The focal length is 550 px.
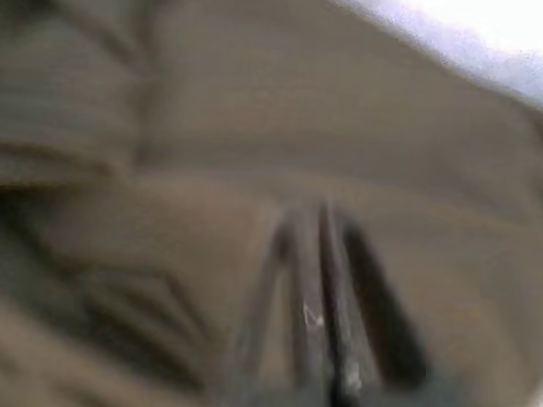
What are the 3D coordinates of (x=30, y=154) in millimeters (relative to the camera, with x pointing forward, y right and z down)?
(208, -92, -18)

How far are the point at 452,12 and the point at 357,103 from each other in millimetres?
53

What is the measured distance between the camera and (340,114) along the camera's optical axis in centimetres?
20.8

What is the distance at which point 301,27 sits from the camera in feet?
0.665

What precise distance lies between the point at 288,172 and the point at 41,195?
3.91 inches

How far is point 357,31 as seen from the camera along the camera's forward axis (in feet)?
0.671

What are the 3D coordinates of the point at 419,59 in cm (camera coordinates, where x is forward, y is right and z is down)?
(20.7, 5.5, -5.4)

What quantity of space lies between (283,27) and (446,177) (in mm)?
83

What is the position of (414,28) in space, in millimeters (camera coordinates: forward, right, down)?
(211, 54, -66)

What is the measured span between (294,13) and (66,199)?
113 millimetres

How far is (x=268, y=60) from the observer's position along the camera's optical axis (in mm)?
204

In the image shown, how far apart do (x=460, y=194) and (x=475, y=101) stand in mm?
36

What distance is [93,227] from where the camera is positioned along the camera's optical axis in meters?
0.220

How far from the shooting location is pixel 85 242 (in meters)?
0.223

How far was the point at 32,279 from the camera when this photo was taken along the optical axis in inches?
8.75

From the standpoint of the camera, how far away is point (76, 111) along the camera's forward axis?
20.5cm

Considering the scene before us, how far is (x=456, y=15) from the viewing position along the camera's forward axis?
0.214 metres

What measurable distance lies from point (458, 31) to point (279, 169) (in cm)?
8.8
